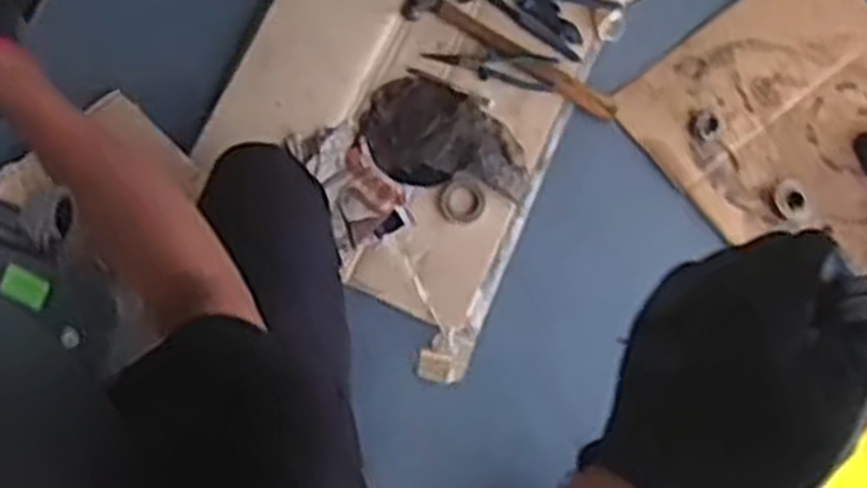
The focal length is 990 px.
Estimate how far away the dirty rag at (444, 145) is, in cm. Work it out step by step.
Edge pixels: (366, 104), (528, 189)
Actual size ~ 25.2 cm
Size in the image = sqrt((528 - 366)**2 + (189 - 104)**2) = 183 px
Depth = focal length * actual size / size in the image = 990 * 25.2 / 183 = 136.3 cm
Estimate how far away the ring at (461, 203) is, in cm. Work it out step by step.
Edge pixels: (436, 200), (486, 200)
Actual size ~ 6.9 cm
Size in the image = 486 - 436 = 50 px
Depth = focal length * actual size / size in the image = 990 * 6.9 / 50 = 136.6 cm
